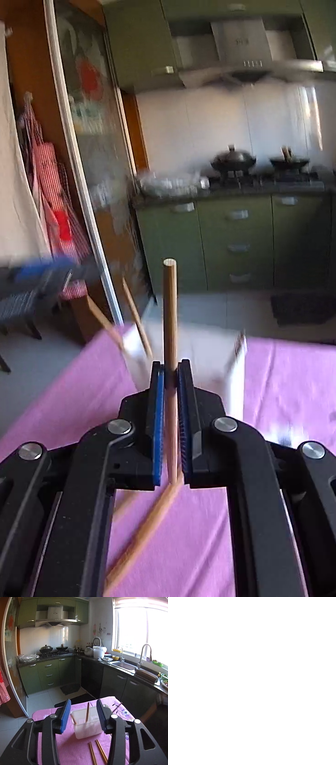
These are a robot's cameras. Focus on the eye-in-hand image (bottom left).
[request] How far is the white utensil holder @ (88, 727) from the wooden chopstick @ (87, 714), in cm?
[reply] 5.5 centimetres.
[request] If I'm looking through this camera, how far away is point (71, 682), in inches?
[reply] 81.3 inches.
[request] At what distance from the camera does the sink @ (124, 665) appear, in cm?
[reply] 122.0 centimetres.
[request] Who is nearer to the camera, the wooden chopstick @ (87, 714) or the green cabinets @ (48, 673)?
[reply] The wooden chopstick.
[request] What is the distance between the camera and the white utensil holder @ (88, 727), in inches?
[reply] 9.5 inches.
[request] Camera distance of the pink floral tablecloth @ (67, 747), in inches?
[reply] 9.8 inches.
